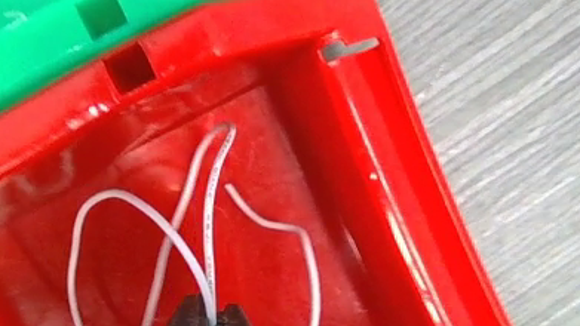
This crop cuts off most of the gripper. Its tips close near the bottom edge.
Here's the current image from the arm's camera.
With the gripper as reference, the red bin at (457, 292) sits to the right.
